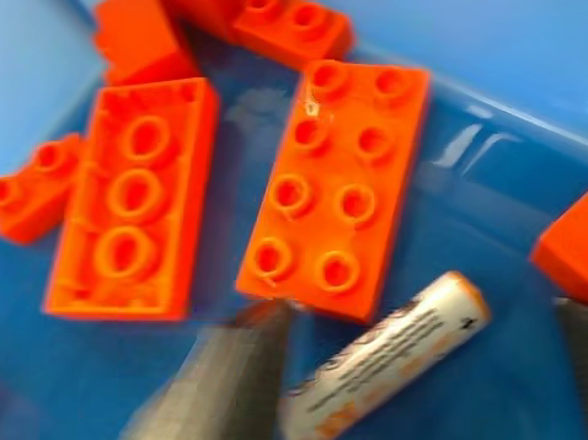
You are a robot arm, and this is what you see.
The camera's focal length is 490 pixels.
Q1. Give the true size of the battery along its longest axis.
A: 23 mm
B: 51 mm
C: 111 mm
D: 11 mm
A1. B: 51 mm

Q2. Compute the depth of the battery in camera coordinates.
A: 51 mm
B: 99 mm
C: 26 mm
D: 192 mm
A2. B: 99 mm

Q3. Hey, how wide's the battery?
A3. 14 mm.

